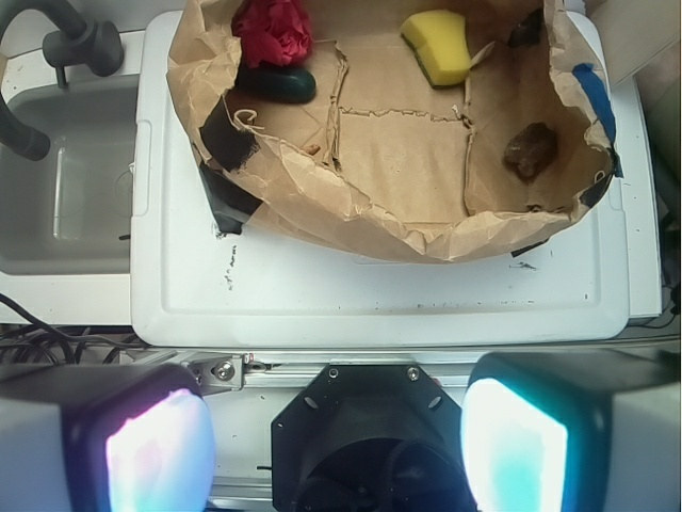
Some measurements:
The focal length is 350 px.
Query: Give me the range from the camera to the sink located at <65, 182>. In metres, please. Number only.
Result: 0.382
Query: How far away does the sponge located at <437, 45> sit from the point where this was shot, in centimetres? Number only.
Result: 25.8
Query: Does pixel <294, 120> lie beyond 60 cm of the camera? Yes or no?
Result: No.
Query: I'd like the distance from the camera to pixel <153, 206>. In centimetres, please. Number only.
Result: 28.5
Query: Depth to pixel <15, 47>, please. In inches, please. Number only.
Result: 12.8
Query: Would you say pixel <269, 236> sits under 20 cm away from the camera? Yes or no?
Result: No.
